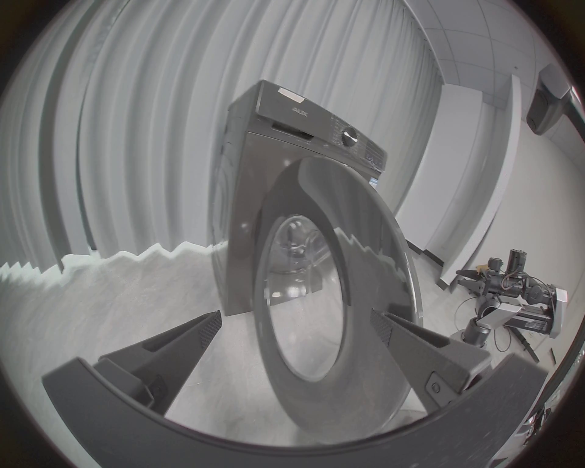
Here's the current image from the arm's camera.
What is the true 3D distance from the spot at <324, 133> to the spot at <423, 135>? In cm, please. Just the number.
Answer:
246.4
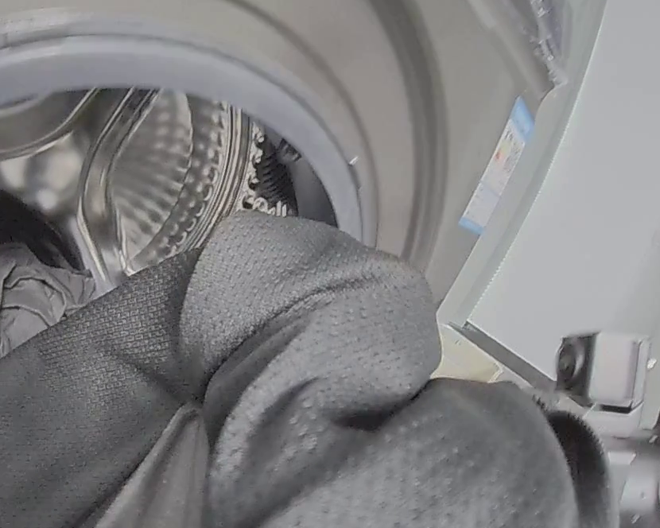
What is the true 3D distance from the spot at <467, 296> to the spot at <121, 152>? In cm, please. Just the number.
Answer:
229.4
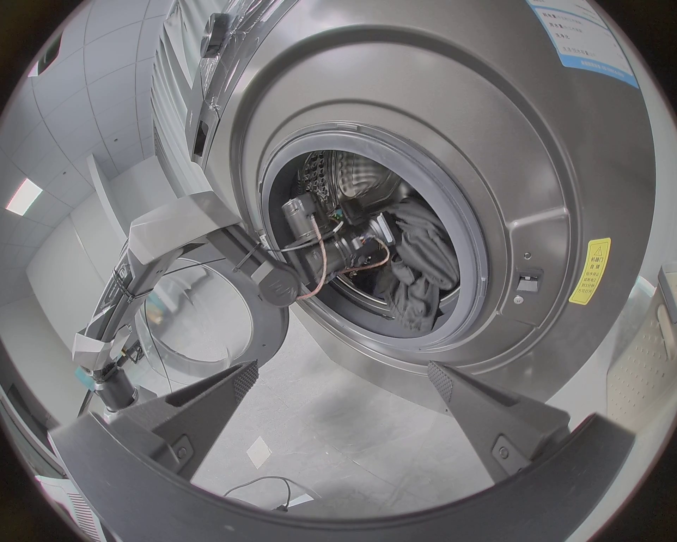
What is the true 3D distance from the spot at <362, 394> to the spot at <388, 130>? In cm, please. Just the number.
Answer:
64.1
